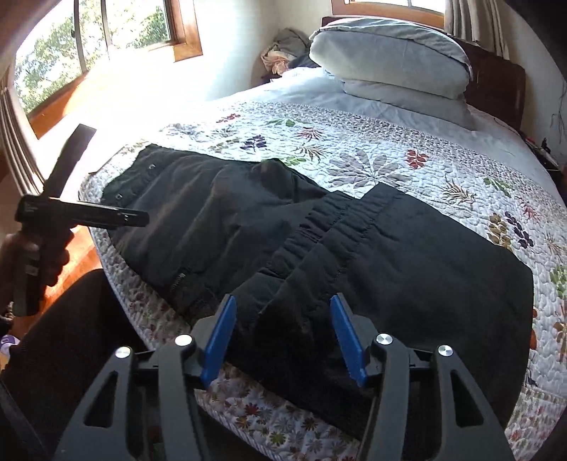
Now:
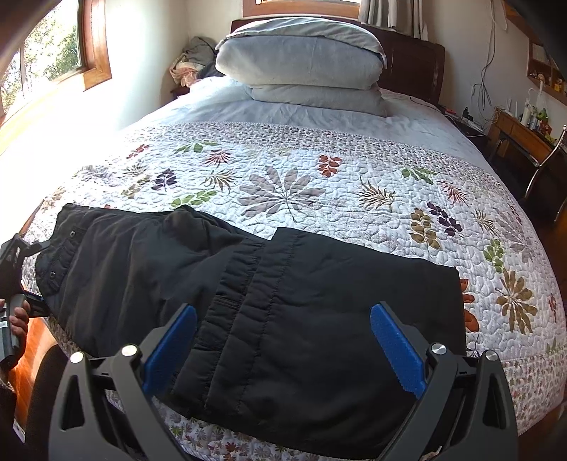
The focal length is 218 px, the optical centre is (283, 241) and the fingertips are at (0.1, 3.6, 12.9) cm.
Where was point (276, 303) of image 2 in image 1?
[362, 245]
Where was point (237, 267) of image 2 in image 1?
[327, 208]
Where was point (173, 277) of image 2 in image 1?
[254, 209]
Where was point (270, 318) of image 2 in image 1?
[353, 257]
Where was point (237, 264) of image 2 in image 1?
[327, 205]
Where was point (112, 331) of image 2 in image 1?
[172, 246]
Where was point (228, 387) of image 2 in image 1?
[282, 322]
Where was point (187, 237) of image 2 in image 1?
[275, 182]
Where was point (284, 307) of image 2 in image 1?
[369, 251]
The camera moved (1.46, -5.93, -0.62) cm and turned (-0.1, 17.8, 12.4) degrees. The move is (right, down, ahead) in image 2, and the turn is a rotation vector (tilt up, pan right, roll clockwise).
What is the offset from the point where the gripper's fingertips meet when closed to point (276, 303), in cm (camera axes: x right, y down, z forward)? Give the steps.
Match in image 1: (362, 245)
Lens distortion: small
Corrected for the turn = (362, 245) rotated by (0.1, -17.8, -12.4) degrees = (291, 235)
Parallax in y = 235 - 303 = -68 px
Pixels from centre = 235 - 241 = -6 px
Depth = (focal length * move down - pixels from centre * move ahead) / parallax = (218 * (-5.93) - (-6) * (-0.62)) / (-68) = (-1292.74 - 3.72) / (-68) = -1296.46 / (-68) = 19.1 cm
Right of the camera ≈ -0.6 cm
Down from the camera ≈ 5.6 cm
From the fingertips = (right, down, depth) - fingertips = (-0.6, 5.6, 19.1) - (0.1, 3.6, 12.9) = (-0.7, 2.0, 6.2) cm
Between the fingers? no
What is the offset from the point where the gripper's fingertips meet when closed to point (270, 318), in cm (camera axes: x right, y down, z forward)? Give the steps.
Match in image 1: (353, 257)
Lens distortion: small
Corrected for the turn = (353, 257) rotated by (0.1, -17.8, -12.4) degrees = (285, 248)
Parallax in y = 248 - 318 = -70 px
Pixels from centre = 248 - 241 = 7 px
Depth = (focal length * move down - pixels from centre * move ahead) / parallax = (218 * (-5.93) - 7 * (-0.62)) / (-70) = (-1292.74 - (-4.34)) / (-70) = -1288.4 / (-70) = 18.4 cm
Right of the camera ≈ -1.1 cm
Down from the camera ≈ 6.8 cm
From the fingertips = (right, down, depth) - fingertips = (-1.1, 6.8, 18.4) - (0.1, 3.6, 12.9) = (-1.2, 3.2, 5.5) cm
Between the fingers? no
